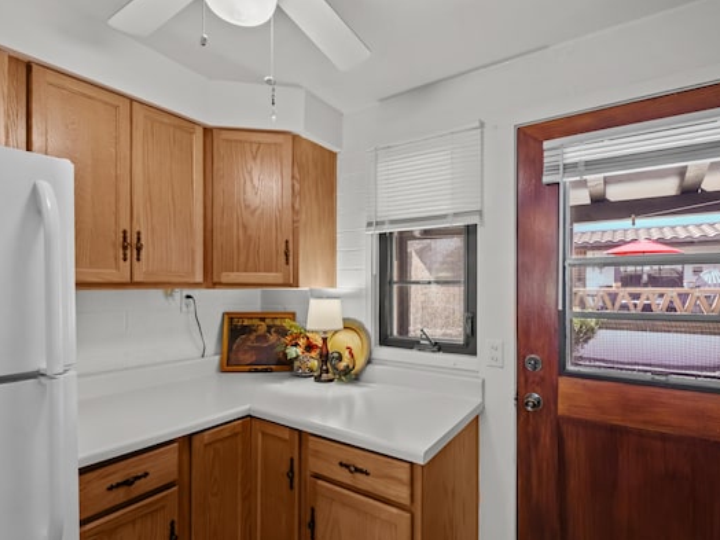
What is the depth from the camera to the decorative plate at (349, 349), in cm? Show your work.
Edges: (348, 317), (348, 381)
Real span across the view ≈ 33.0 cm
Span in the image = 381 − 317 = 64 px
Focal length ≈ 420 px
Depth = focal length × real span / span in the image = 420 × 33.0 / 64 = 216.6 cm
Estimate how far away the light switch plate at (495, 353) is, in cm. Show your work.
Edges: (495, 339), (495, 367)
Real span across the view ≈ 12.1 cm
Span in the image = 367 − 339 = 28 px
Depth = focal length × real span / span in the image = 420 × 12.1 / 28 = 181.5 cm
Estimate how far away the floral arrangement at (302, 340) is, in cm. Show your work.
Edges: (293, 320), (293, 360)
Real span across the view ≈ 21.6 cm
Span in the image = 360 − 320 = 40 px
Depth = focal length × real span / span in the image = 420 × 21.6 / 40 = 226.8 cm
